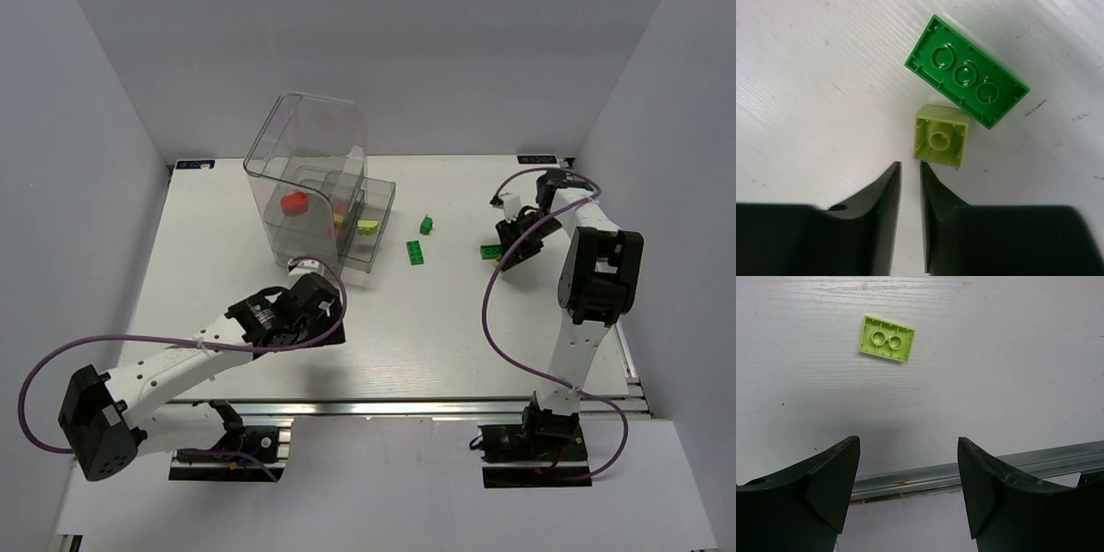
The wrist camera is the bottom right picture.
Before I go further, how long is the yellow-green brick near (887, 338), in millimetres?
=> about 47 millimetres
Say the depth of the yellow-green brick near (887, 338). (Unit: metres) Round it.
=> about 0.21 metres
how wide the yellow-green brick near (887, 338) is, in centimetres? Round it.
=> about 3 centimetres
